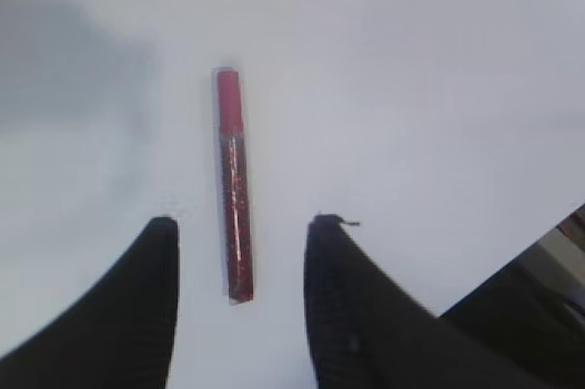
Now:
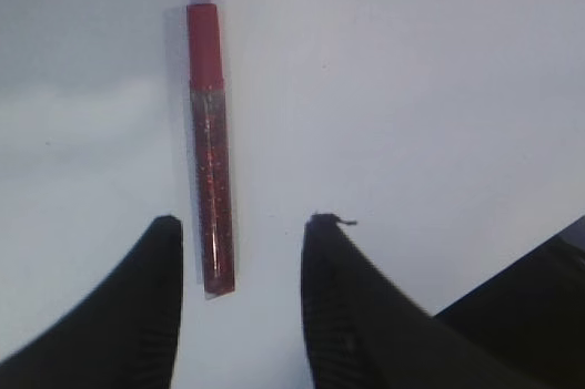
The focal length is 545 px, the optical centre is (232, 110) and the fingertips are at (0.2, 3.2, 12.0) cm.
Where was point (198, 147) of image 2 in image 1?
[224, 177]
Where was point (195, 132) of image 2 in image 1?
[223, 165]
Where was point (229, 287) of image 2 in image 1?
[249, 293]
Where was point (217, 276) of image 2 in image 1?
[239, 283]
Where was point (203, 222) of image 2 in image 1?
[228, 236]
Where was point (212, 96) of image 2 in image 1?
[235, 138]
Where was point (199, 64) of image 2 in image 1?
[224, 114]
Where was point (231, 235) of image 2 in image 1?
[250, 247]
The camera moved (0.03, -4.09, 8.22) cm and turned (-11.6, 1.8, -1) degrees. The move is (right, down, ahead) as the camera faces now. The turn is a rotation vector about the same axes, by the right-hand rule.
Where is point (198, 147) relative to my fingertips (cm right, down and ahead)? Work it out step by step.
Same point in image 1: (224, 177)
Lens distortion: small
Without the rotation = (224, 177) rotated by (11.6, -1.8, 1) degrees = (207, 66)
Parallax in y = 66 − 147 = -81 px
Pixels from centre = 66 − 110 = -44 px
Depth = (focal length × move down − pixels from centre × move ahead) / parallax = (545 × (-4.09) − (-44) × 8.22) / (-81) = (-2229.05 − (-361.68)) / (-81) = -1867.37 / (-81) = 23.1 cm
Right of the camera = (x − centre x) × depth / focal length = (198 − 232) × 23.1 / 545 = -1.4 cm
Down from the camera = (y − centre y) × depth / focal length = (147 − 110) × 23.1 / 545 = 1.6 cm
From the fingertips = (right, down, depth) − fingertips = (-1.4, 1.6, 23.1) − (0.2, 3.2, 12.0) = (-1.6, -1.6, 11.1) cm
Between the fingers? no
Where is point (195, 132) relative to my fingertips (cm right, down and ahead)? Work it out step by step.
Same point in image 1: (223, 165)
Lens distortion: small
Without the rotation = (223, 165) rotated by (11.6, -1.8, 1) degrees = (206, 54)
Parallax in y = 54 − 132 = -78 px
Pixels from centre = 54 − 110 = -56 px
Depth = (focal length × move down − pixels from centre × move ahead) / parallax = (545 × (-4.09) − (-56) × 8.22) / (-78) = (-2229.05 − (-460.32)) / (-78) = -1768.73 / (-78) = 22.7 cm
Right of the camera = (x − centre x) × depth / focal length = (195 − 232) × 22.7 / 545 = -1.5 cm
Down from the camera = (y − centre y) × depth / focal length = (132 − 110) × 22.7 / 545 = 0.9 cm
From the fingertips = (right, down, depth) − fingertips = (-1.5, 0.9, 22.7) − (0.2, 3.2, 12.0) = (-1.7, -2.3, 10.7) cm
Between the fingers? no
